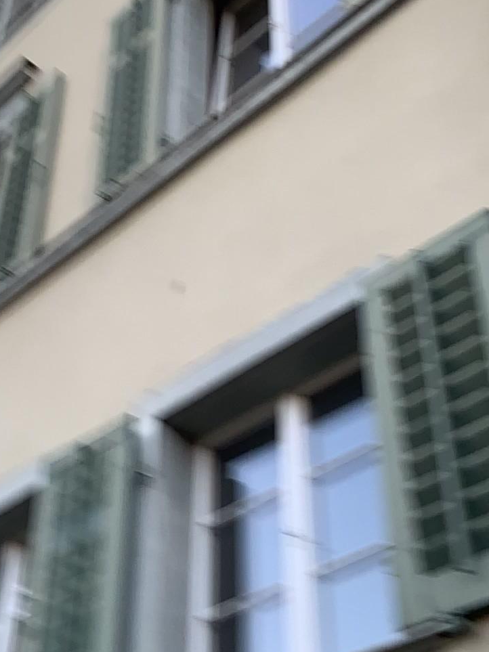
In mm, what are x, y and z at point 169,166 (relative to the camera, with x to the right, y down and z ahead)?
(-336, -712, 4878)

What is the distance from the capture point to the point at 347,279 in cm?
364

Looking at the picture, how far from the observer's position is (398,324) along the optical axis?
10.7ft

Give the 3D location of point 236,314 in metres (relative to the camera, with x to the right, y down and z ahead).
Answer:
(-0.03, -0.04, 4.01)

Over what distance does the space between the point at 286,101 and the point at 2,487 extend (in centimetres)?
202

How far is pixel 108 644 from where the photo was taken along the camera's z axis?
134 inches

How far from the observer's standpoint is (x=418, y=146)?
12.2 ft

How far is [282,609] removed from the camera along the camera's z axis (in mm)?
3372

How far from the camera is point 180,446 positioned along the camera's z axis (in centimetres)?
395

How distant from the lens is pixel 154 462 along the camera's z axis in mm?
3799

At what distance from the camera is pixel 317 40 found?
4.60 m

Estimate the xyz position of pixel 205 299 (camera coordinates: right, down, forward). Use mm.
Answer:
(-152, -103, 4216)

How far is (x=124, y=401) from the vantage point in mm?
4247
